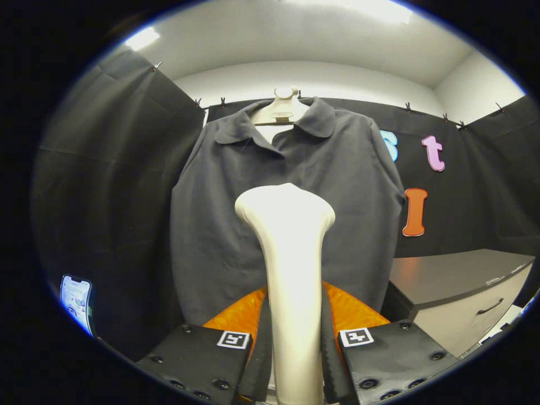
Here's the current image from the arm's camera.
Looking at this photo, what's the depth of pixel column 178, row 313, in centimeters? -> 78.4 centimeters
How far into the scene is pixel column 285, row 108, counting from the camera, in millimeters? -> 393 millimeters
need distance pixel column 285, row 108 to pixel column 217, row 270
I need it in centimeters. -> 42.9 centimeters
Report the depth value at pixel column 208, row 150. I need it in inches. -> 14.7 inches
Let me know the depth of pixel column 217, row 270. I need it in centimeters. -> 30.7 centimeters
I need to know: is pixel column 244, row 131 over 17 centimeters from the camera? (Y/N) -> Y
